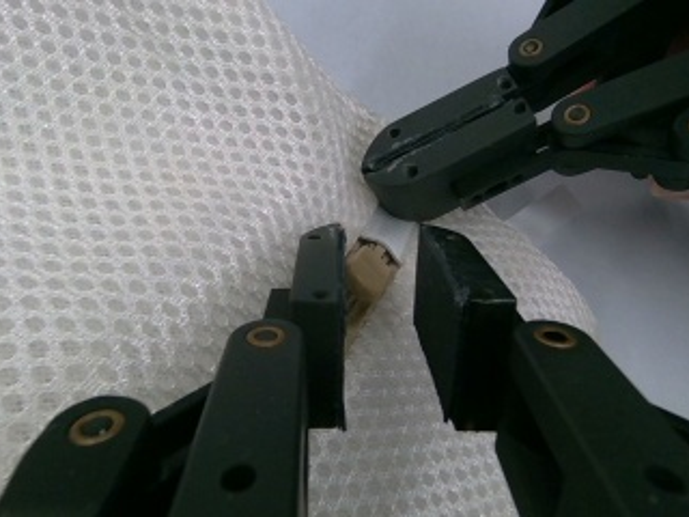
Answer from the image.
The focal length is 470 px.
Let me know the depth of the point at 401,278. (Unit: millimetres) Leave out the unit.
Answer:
114
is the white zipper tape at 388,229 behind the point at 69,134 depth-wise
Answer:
yep
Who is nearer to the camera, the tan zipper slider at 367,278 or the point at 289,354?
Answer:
point at 289,354
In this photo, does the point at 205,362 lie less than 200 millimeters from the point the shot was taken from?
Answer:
yep
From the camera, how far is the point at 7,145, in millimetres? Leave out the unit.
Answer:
95
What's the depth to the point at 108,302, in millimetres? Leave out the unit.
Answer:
91
